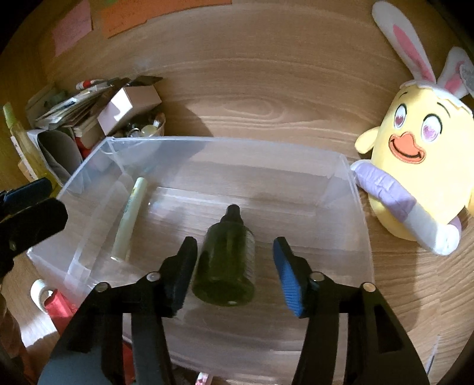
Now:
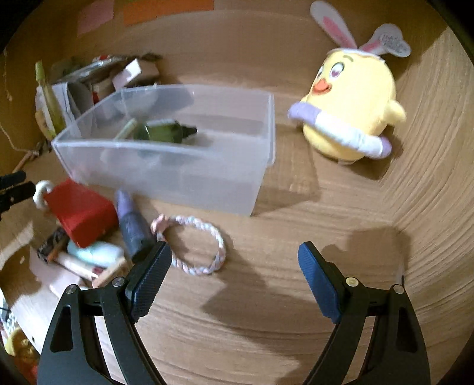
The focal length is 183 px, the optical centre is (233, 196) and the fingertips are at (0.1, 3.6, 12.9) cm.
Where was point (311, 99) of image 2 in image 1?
[392, 162]
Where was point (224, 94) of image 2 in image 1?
[265, 148]
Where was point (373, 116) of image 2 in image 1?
[459, 205]
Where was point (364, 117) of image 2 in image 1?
[451, 206]
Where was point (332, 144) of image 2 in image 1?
[409, 234]
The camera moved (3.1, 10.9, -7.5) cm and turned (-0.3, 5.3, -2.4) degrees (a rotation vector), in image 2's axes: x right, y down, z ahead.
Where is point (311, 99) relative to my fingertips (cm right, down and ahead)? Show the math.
In image 1: (392, 162)
Lens distortion: too large to triangulate
Depth by eye ≈ 21.2 cm
Right of the camera ≈ 10.9 cm
Down from the camera ≈ -13.6 cm
Offset = (right, down, depth) − fingertips = (10.9, -13.6, 21.2) − (0.1, 3.6, 12.9) = (10.8, -17.2, 8.3) cm
Between the fingers? no
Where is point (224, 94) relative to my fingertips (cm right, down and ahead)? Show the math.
In image 1: (265, 148)
Lens distortion: too large to triangulate
Depth by eye ≈ 23.2 cm
Right of the camera ≈ -1.3 cm
Down from the camera ≈ -14.5 cm
Offset = (right, down, depth) − fingertips = (-1.3, -14.5, 23.2) − (0.1, 3.6, 12.9) = (-1.4, -18.1, 10.3) cm
Between the fingers? no
